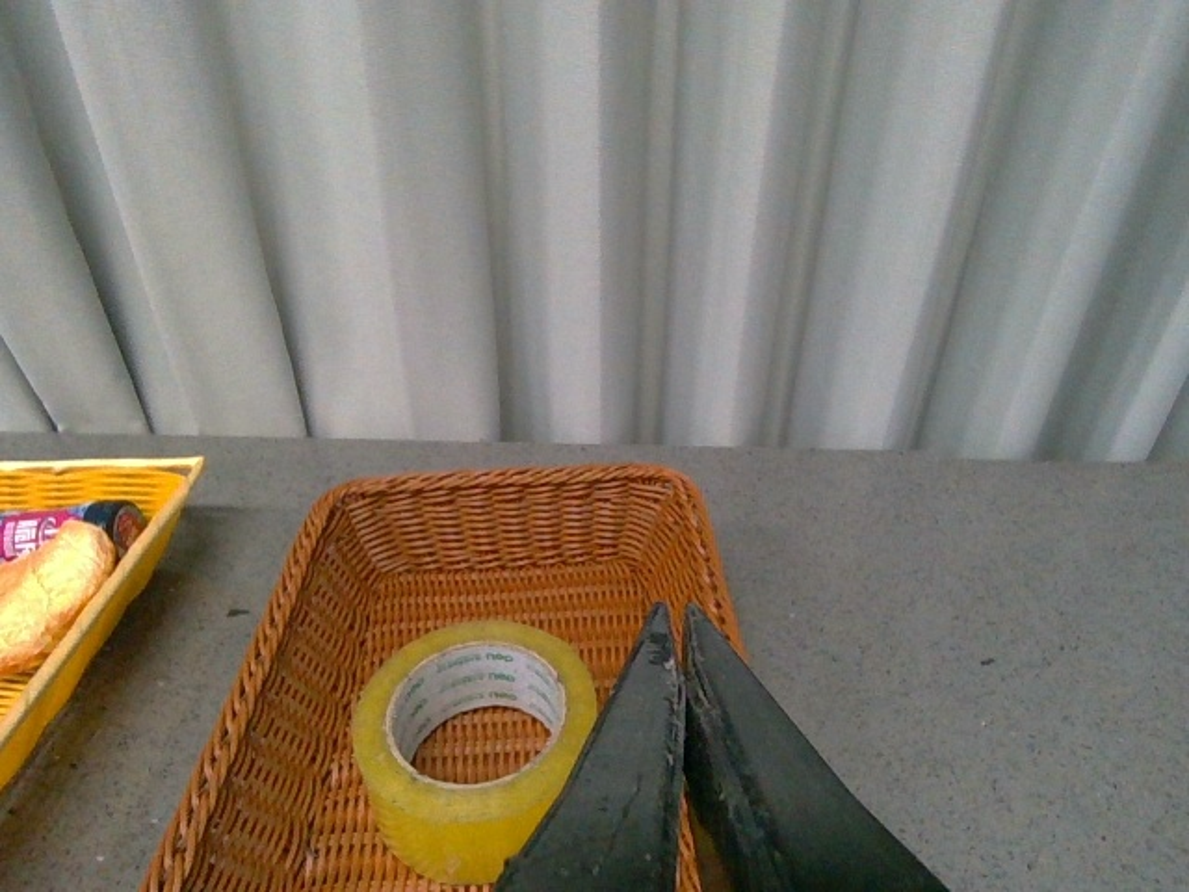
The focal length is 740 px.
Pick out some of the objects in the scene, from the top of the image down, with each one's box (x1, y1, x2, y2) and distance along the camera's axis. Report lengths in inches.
1. gray curtain: [0, 0, 1189, 461]; 21.1 in
2. yellow tray: [0, 457, 203, 790]; 20.2 in
3. brown wicker basket: [143, 465, 739, 892]; 13.3 in
4. dark can: [0, 500, 147, 561]; 18.4 in
5. bread roll: [0, 520, 115, 676]; 16.2 in
6. yellow tape roll: [353, 621, 596, 885]; 11.7 in

